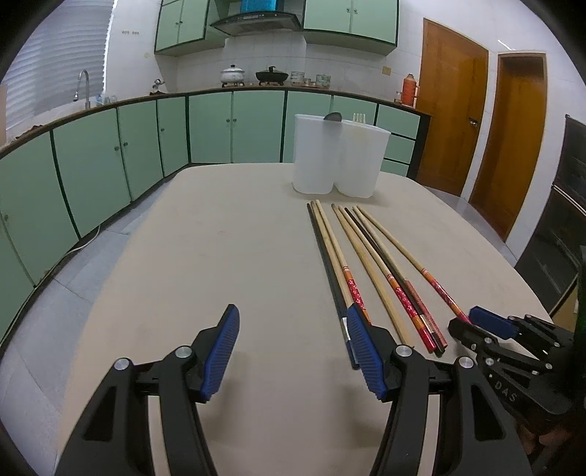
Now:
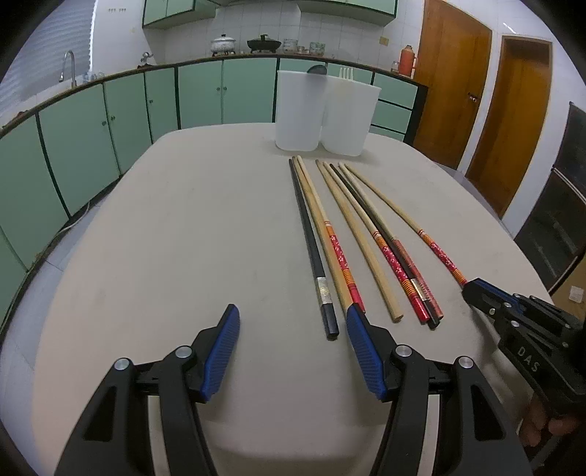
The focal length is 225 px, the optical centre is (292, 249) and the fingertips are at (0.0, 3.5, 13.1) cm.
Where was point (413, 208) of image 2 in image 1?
[421, 248]
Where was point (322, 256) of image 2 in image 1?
[343, 299]
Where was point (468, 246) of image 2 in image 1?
[469, 280]
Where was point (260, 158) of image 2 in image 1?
[280, 202]
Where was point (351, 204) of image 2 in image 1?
[367, 249]
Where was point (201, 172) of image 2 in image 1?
[229, 215]
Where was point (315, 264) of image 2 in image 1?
[340, 308]
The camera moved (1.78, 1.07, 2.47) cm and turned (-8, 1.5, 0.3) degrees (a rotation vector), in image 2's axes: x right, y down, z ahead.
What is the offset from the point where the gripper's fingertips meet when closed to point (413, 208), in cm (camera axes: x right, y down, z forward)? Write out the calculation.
Match in image 1: (421, 248)
Lens distortion: too large to triangulate
Estimated depth ≈ 23.6 cm
Right of the camera ≈ 14.3 cm
Down from the camera ≈ -4.8 cm
From the fingertips = (right, down, depth) - fingertips = (14.3, -4.8, 23.6) - (0.0, 3.5, 13.1) = (14.3, -8.3, 10.5) cm
Would the fingertips close on that exact spot? no
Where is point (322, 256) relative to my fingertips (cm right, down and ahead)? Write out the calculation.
Match in image 1: (343, 299)
Lens distortion: too large to triangulate
Estimated depth ≈ 16.8 cm
Right of the camera = (x - centre x) * depth / focal length = (322 - 292) * 16.8 / 225 = 2.2 cm
Down from the camera = (y - centre y) * depth / focal length = (256 - 249) * 16.8 / 225 = 0.5 cm
From the fingertips = (right, down, depth) - fingertips = (2.2, 0.5, 16.8) - (0.0, 3.5, 13.1) = (2.2, -3.0, 3.7) cm
Would the fingertips close on that exact spot? no
